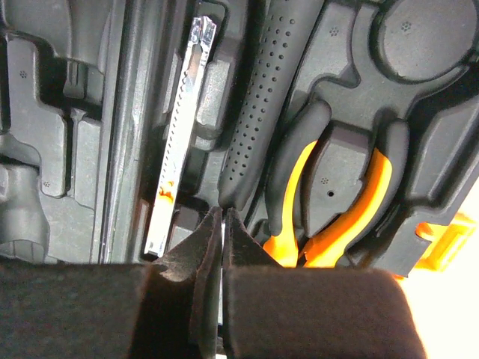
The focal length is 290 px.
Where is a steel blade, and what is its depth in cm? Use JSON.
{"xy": [179, 127], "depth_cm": 13.5}
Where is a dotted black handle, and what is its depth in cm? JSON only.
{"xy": [258, 120], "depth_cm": 13.1}
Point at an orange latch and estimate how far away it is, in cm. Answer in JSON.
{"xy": [450, 238], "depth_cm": 15.7}
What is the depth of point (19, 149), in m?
0.172
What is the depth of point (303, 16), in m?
0.112
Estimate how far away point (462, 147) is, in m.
0.118
